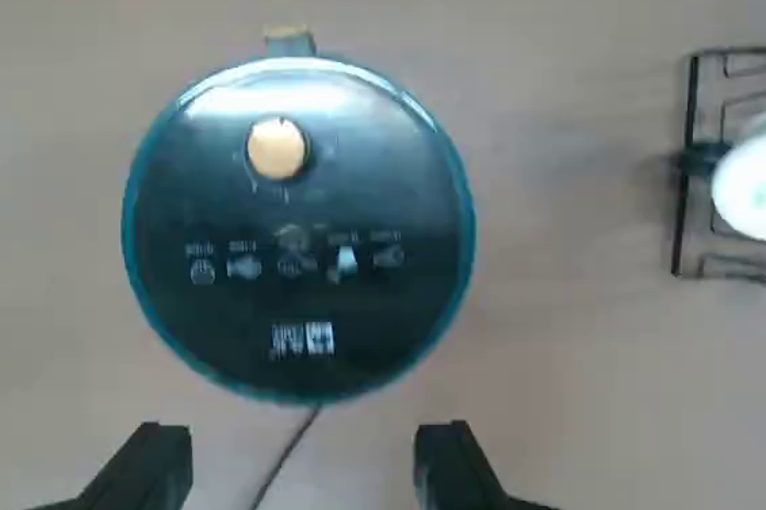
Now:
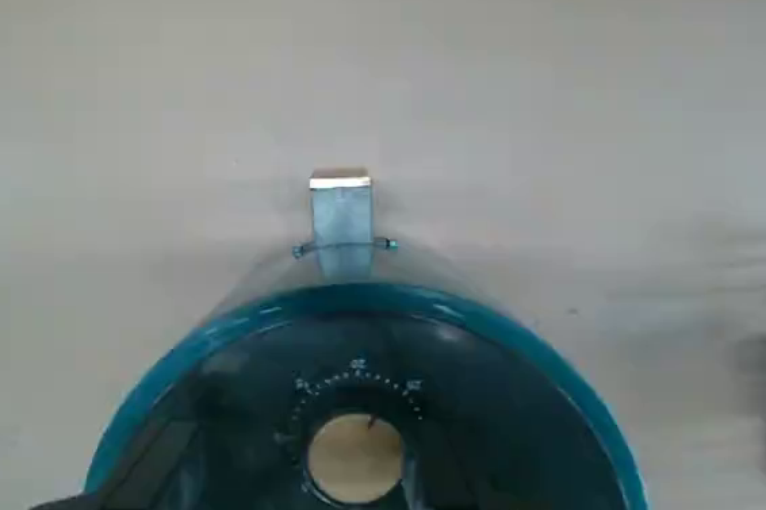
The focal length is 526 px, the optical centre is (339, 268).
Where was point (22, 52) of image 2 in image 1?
out of view
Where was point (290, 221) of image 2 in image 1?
hidden
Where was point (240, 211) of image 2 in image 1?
hidden
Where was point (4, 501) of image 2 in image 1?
[68, 336]
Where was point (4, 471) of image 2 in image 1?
[65, 313]
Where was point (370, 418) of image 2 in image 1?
[280, 118]
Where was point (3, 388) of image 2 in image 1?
[56, 247]
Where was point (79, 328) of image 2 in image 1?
[109, 194]
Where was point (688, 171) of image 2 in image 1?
[586, 21]
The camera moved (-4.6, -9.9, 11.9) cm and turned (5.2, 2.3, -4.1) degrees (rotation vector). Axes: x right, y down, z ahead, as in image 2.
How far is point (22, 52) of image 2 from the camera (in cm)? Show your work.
Same point in image 1: out of view, so can't triangulate
Estimated depth ≈ 42.4 cm
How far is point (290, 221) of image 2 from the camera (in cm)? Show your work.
Same point in image 1: hidden, so can't triangulate
Estimated depth ≈ 43.5 cm
